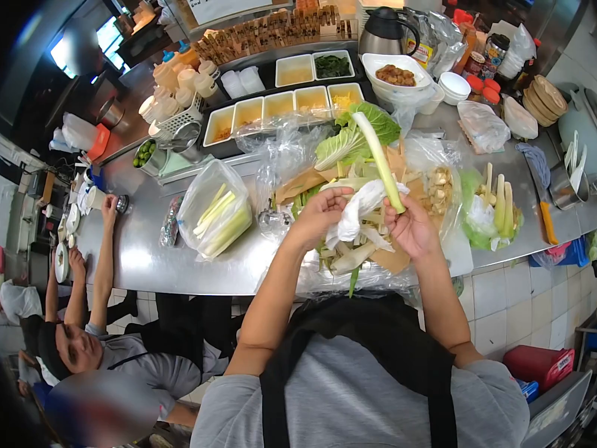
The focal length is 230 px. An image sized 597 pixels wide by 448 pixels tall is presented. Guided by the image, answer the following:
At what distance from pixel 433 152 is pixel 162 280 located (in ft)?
2.73

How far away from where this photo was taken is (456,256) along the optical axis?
0.43 metres

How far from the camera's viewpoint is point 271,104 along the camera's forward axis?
0.60m

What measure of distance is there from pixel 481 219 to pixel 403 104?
1.119 ft

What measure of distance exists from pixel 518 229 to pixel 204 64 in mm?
994

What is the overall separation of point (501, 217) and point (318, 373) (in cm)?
54.4

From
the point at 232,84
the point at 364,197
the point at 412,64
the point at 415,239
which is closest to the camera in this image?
the point at 415,239

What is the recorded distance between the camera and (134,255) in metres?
0.66

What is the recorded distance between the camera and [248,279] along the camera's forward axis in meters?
0.53

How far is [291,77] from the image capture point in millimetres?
617

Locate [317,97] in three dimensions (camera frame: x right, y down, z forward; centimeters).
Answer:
(4.8, -36.7, 59.3)

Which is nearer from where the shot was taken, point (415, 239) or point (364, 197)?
point (415, 239)

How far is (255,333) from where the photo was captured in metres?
0.34

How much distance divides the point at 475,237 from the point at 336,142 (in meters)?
0.40

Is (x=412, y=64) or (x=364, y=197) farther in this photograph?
(x=412, y=64)

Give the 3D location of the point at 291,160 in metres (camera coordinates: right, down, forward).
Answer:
(-0.018, -0.146, 0.515)

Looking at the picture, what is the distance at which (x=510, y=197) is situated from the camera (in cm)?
41.7

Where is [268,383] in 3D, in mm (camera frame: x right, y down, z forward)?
(-44, 200, 235)

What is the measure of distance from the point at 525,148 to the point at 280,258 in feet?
2.83

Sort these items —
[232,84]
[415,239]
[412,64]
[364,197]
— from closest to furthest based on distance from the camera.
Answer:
[415,239], [364,197], [412,64], [232,84]

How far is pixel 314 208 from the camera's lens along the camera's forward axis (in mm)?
366

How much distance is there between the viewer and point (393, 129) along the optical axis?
1.581 ft

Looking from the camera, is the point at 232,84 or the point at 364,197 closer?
the point at 364,197
